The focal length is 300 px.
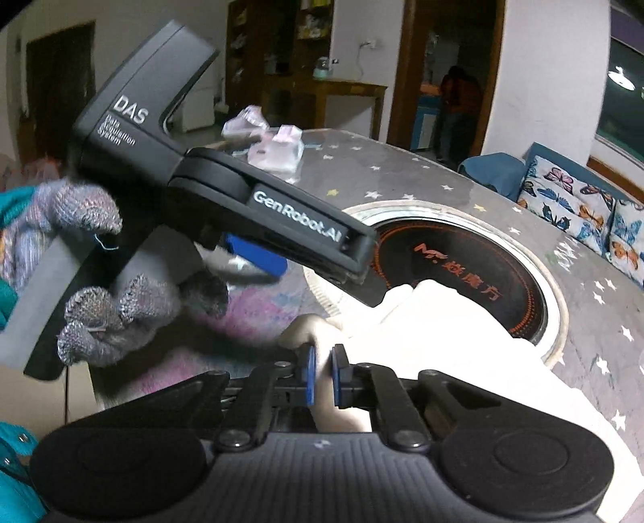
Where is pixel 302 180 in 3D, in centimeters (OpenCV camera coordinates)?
(-3.0, -15.7, 46.2)

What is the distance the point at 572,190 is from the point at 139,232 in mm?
1981

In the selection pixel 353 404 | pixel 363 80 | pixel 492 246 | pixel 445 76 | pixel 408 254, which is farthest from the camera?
pixel 445 76

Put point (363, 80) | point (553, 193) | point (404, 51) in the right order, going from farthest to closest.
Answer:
point (363, 80) > point (404, 51) > point (553, 193)

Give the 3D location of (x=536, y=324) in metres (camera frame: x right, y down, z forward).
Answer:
(0.225, 0.048, 0.252)

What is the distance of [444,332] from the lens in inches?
7.87

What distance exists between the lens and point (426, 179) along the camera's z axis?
0.529m

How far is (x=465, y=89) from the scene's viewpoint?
275.4 centimetres

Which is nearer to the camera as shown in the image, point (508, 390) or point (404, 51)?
point (508, 390)

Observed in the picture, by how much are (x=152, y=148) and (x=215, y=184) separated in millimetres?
32

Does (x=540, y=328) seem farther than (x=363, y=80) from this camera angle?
No

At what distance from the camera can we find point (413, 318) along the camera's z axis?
213 mm

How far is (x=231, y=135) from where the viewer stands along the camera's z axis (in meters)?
0.532

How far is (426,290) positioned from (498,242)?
21.9cm

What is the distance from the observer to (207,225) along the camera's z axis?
125 millimetres

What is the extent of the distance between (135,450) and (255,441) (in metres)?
0.026

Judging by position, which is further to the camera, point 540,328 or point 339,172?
point 339,172

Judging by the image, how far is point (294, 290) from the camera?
262mm

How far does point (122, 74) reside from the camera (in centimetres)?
7.9

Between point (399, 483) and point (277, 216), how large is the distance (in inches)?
3.59

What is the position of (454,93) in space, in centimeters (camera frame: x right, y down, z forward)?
(160.9, -223.3, 285.6)

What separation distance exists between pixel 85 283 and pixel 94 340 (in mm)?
26

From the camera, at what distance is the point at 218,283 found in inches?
5.94
